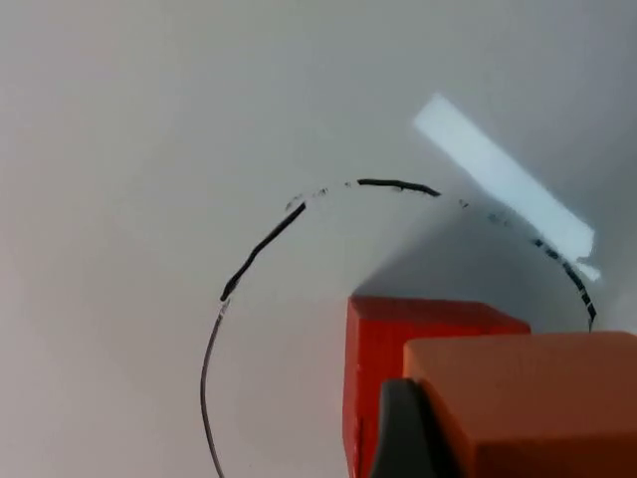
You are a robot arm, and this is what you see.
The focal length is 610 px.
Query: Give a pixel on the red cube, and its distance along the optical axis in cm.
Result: (x=383, y=358), 16.8 cm
